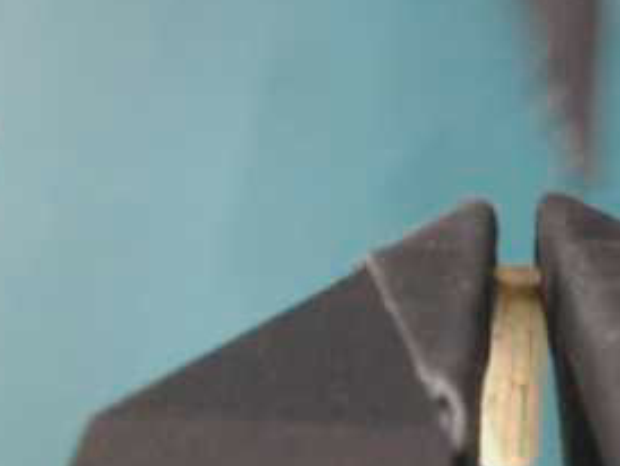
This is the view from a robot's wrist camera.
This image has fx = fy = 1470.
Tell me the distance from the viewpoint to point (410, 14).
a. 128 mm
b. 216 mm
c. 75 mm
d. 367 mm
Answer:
d
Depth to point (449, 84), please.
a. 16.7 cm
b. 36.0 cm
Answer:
b
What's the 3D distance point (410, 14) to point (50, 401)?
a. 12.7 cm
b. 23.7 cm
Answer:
a
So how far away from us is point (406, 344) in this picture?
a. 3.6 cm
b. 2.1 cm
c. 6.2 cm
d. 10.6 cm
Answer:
d
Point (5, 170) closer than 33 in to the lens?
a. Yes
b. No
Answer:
a
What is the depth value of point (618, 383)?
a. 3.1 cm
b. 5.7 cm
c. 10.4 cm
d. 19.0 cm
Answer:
c
